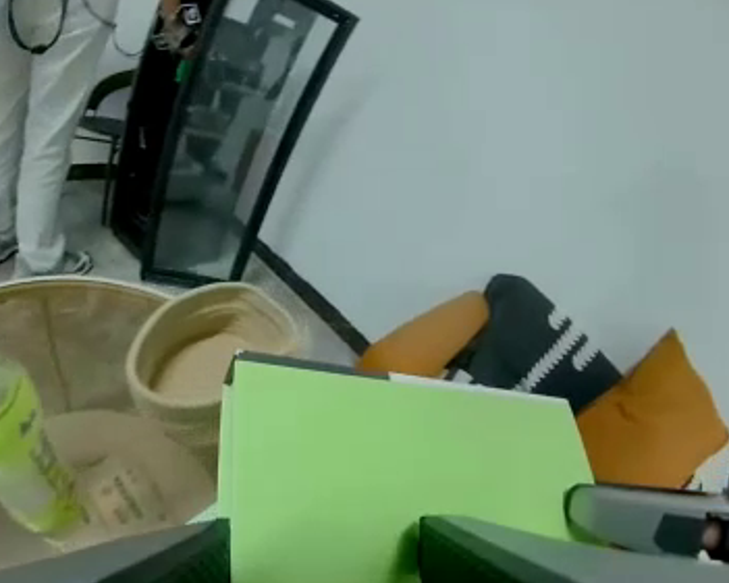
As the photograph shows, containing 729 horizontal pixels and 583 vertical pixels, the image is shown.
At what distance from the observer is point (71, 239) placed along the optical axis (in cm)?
102.7

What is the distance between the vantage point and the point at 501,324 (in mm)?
903

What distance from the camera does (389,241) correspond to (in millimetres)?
1187

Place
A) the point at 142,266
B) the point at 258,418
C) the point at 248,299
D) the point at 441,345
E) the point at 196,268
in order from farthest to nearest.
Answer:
the point at 196,268 → the point at 142,266 → the point at 441,345 → the point at 248,299 → the point at 258,418

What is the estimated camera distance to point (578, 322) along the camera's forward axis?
86.9 centimetres

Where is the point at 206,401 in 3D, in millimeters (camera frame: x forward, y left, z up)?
(240, 138, -92)

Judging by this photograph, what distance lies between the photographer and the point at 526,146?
2.960 ft

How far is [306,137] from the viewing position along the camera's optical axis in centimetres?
132.0

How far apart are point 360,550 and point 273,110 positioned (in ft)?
3.826

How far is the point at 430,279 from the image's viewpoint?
111.8 centimetres

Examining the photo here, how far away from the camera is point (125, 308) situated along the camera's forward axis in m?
0.384

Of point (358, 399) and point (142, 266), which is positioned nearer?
point (358, 399)

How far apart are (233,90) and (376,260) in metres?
0.751

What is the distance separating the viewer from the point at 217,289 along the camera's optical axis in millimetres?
361

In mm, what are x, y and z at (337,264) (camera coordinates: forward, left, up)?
(1329, 112, 115)

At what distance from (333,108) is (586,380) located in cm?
130.9

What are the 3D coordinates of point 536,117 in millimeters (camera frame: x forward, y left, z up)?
(873, -511, 537)

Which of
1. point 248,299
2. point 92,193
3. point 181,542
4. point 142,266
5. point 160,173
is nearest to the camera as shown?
point 181,542

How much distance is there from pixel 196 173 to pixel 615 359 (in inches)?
56.42

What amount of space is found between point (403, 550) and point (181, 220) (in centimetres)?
120.6

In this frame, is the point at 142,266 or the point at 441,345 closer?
the point at 441,345

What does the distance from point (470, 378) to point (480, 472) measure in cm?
86.0

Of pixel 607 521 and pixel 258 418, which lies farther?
pixel 607 521
